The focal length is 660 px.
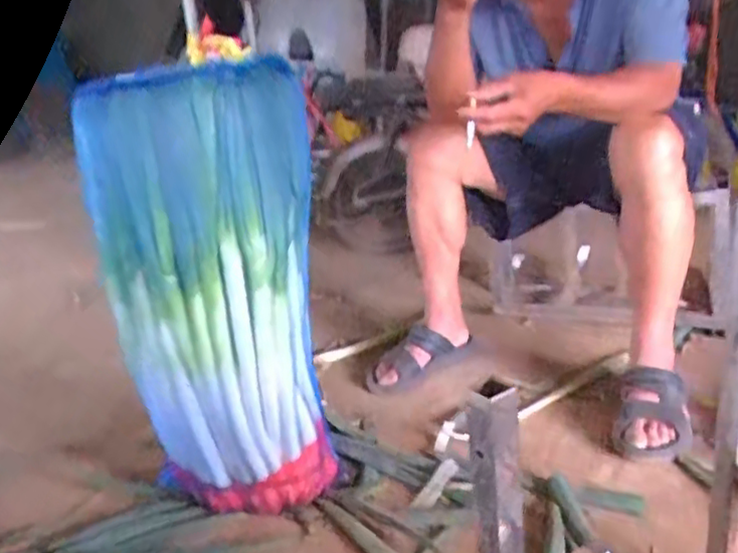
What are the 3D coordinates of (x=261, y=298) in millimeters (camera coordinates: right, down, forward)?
(-144, 29, 888)

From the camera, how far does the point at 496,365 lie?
4.834 feet

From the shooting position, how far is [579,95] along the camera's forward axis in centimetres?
109.3

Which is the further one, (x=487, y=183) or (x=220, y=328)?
(x=487, y=183)

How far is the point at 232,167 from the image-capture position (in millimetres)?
798

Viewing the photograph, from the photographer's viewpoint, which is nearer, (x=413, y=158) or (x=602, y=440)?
(x=602, y=440)

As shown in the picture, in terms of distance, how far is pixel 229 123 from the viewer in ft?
2.578

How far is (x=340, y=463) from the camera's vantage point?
3.675ft

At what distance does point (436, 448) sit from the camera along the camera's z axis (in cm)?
114.0

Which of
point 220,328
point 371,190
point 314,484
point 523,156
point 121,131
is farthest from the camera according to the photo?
point 371,190

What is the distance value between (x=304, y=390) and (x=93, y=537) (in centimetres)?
39.0

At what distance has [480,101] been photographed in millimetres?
1026

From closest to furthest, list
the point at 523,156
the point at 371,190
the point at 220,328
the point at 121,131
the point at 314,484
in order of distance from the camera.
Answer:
the point at 121,131
the point at 220,328
the point at 314,484
the point at 523,156
the point at 371,190

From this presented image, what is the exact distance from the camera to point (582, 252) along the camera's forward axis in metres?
2.012

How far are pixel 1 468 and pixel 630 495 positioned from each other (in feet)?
3.692

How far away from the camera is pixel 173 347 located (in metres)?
0.900

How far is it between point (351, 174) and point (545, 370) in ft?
4.521

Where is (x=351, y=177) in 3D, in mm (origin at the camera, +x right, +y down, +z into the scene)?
(-70, -393, 2626)

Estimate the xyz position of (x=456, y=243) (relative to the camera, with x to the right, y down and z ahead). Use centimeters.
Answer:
(19.3, -7.2, 145.2)

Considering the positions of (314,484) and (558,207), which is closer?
(314,484)

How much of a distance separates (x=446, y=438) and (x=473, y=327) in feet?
2.014

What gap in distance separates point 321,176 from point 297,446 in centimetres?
156.1

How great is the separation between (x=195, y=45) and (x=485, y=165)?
658 mm
